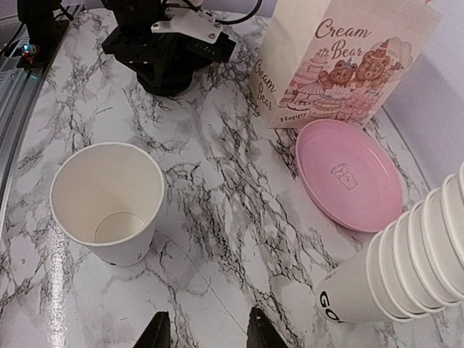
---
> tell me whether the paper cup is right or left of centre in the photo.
left
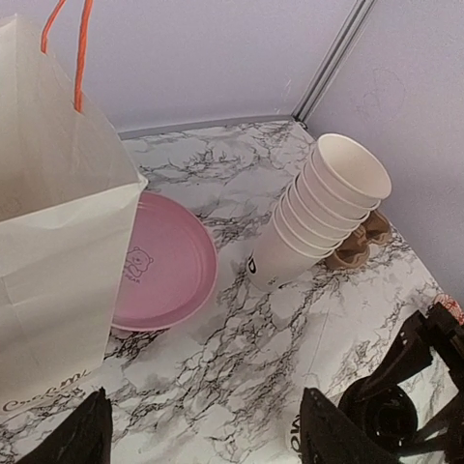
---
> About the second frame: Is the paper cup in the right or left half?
right
